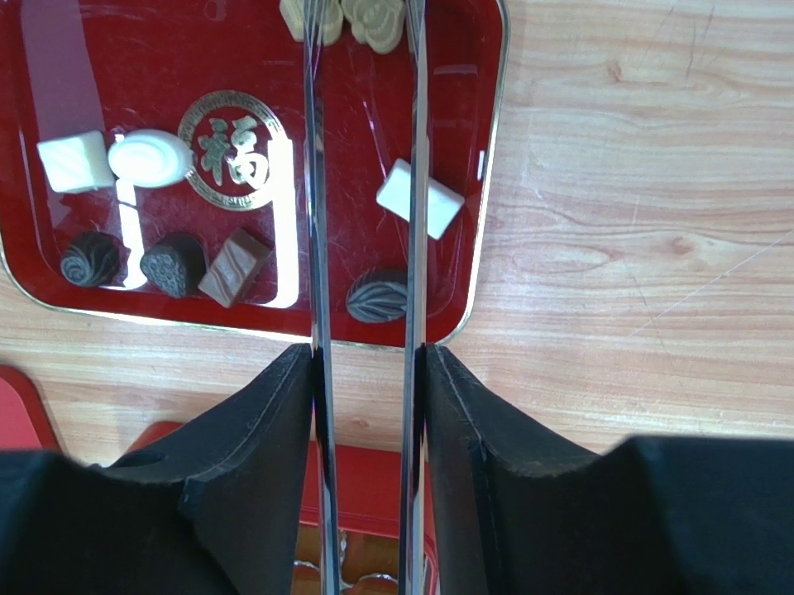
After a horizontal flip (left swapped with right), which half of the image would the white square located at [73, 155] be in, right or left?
Right.

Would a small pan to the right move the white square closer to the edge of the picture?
Yes.

